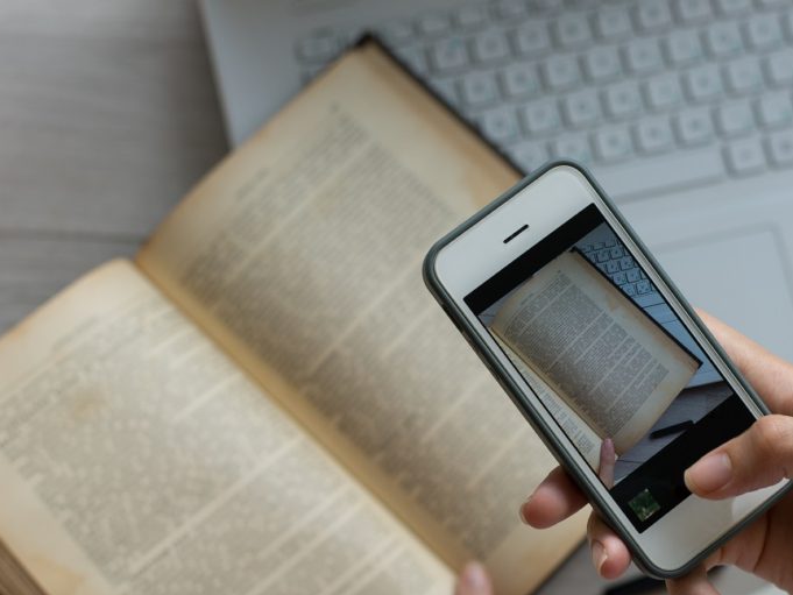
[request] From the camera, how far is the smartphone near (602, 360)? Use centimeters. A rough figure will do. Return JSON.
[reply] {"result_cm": 58}
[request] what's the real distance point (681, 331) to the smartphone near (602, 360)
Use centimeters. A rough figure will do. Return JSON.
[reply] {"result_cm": 3}
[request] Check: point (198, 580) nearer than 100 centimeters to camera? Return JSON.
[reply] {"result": true}
